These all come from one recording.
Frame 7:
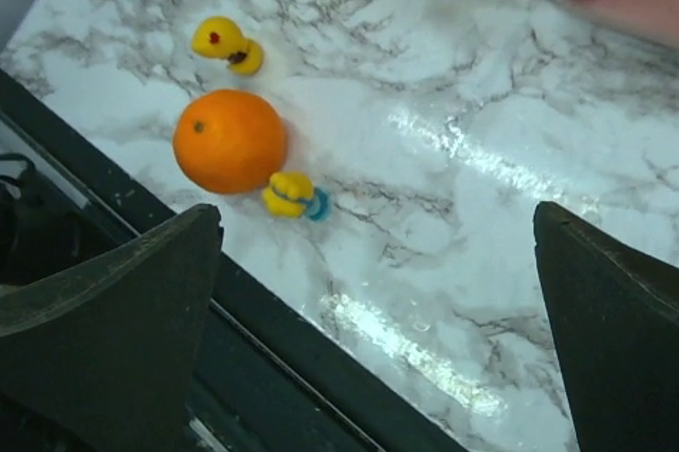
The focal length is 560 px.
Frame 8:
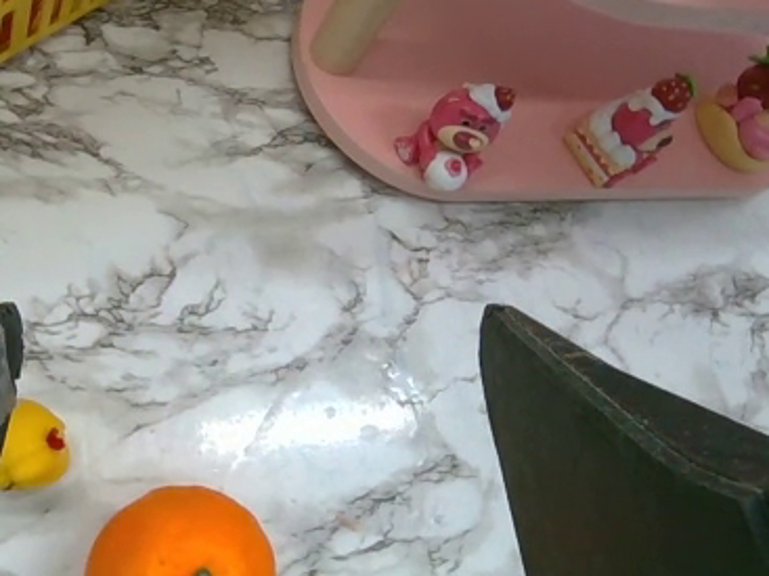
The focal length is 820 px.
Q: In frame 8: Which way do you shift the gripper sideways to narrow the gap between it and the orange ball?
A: left
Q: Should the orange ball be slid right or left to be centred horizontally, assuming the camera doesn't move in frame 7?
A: right
